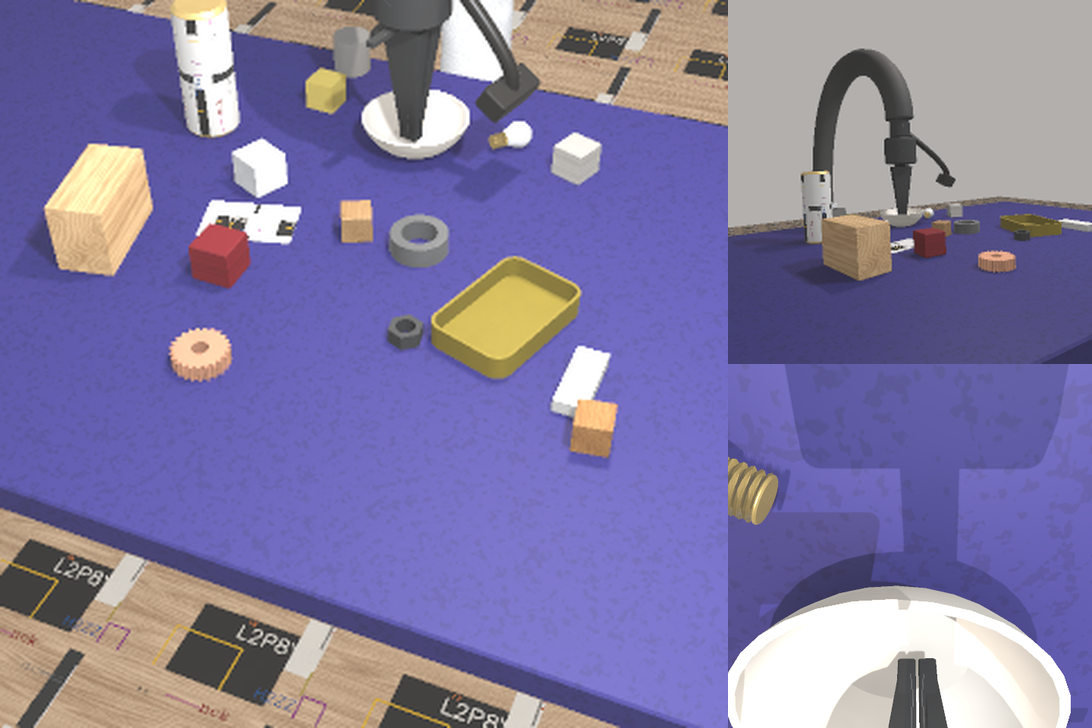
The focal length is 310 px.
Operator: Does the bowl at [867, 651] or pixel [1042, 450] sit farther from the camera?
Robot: bowl at [867, 651]
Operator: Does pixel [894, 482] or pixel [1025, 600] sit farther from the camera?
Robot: pixel [1025, 600]
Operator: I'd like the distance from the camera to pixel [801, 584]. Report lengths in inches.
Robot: 4.3
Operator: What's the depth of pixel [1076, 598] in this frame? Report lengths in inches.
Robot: 4.3
